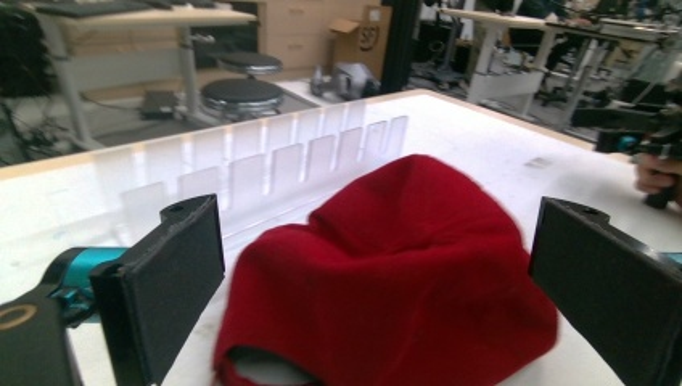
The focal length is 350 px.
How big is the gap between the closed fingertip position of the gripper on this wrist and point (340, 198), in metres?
0.156

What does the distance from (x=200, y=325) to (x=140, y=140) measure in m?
1.890

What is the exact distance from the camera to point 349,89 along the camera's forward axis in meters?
2.540

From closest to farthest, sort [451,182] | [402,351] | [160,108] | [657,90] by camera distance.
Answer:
[402,351], [451,182], [160,108], [657,90]

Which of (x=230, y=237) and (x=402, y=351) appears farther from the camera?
(x=230, y=237)

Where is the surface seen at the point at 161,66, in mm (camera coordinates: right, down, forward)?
(-920, -647, 1777)

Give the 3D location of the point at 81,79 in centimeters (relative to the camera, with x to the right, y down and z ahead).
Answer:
(-112.9, -49.3, 150.3)

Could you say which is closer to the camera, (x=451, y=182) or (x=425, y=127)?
(x=451, y=182)

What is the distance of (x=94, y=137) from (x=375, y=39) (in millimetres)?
2160

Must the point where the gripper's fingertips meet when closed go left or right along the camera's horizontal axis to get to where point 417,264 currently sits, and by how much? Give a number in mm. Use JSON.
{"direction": "right", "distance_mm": 23}

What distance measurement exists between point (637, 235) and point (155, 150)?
0.471 meters

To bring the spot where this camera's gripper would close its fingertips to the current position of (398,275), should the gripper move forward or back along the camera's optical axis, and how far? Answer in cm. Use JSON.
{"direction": "forward", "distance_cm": 3.5}

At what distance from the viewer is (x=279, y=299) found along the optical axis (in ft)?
0.610

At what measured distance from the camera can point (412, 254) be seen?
151 mm

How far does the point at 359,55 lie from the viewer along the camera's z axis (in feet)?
9.427

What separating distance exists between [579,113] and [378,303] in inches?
17.18

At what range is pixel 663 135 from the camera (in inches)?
13.88

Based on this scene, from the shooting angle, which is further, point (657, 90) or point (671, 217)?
point (657, 90)

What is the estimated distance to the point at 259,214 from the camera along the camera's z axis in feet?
1.010

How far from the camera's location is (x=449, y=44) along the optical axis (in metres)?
3.439

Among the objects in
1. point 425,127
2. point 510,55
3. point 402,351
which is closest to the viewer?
point 402,351

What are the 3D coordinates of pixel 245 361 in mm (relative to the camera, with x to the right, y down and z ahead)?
(-53, 93, 193)

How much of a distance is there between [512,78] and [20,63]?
3143mm

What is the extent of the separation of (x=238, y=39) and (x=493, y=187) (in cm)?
258.7

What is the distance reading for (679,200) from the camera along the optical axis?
0.400 m

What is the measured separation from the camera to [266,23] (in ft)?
8.478

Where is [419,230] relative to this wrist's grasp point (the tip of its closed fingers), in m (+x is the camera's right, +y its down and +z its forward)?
(0.030, 0.012, 0.066)
